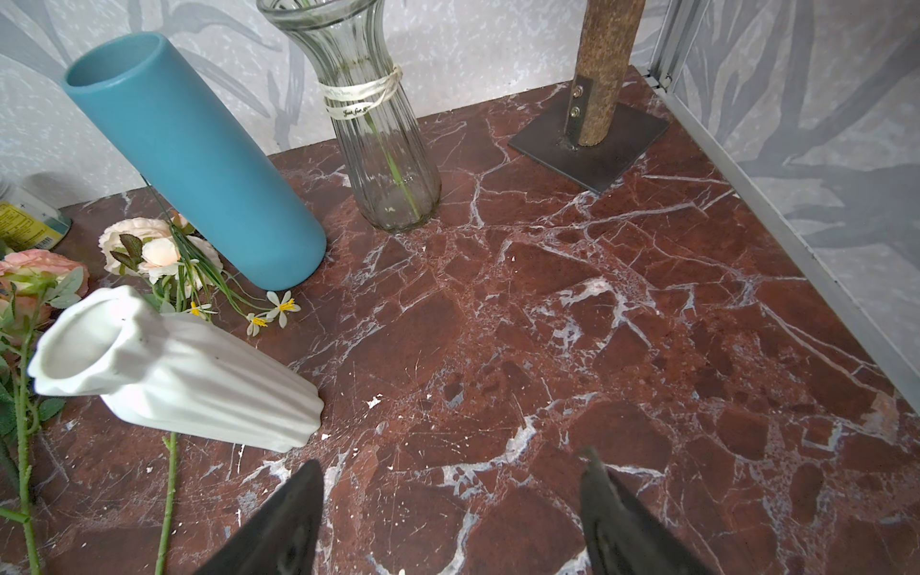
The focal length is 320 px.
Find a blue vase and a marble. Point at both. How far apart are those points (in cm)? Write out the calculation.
Blue vase: pixel (132, 82), depth ≈ 20.6 cm
Marble: pixel (567, 320), depth ≈ 31.0 cm
Gap in the image plane ≈ 35.0 cm
Depth gap = 31.0 - 20.6 = 10.4 cm
Straight-line distance = √(gap in the image plane² + depth gap²) = √(35.0² + 10.4²) = 36.5 cm
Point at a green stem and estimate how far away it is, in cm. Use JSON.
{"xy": [170, 444], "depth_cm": 30.3}
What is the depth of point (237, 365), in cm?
20.4
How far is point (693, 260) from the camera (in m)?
0.319
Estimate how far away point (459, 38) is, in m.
0.453
